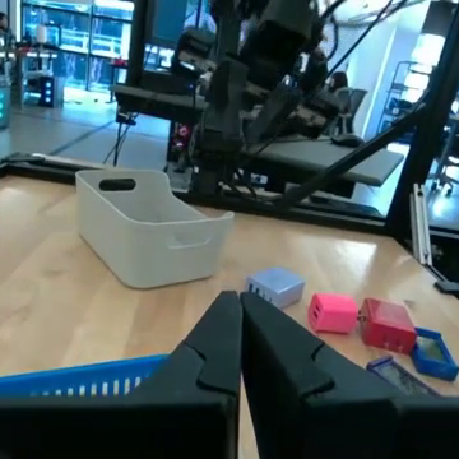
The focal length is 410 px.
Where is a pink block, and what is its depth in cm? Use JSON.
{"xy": [332, 307], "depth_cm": 42.7}
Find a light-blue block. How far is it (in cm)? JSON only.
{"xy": [276, 282], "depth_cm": 46.5}
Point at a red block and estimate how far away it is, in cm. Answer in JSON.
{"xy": [389, 330], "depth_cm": 41.8}
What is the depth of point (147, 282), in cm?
45.7
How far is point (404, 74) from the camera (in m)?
4.166
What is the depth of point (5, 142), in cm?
387.5
